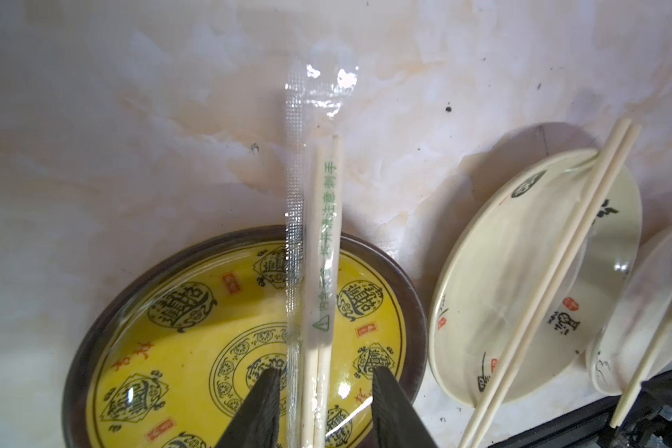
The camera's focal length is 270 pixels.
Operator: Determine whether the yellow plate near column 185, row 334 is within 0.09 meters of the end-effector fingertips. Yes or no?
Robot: Yes
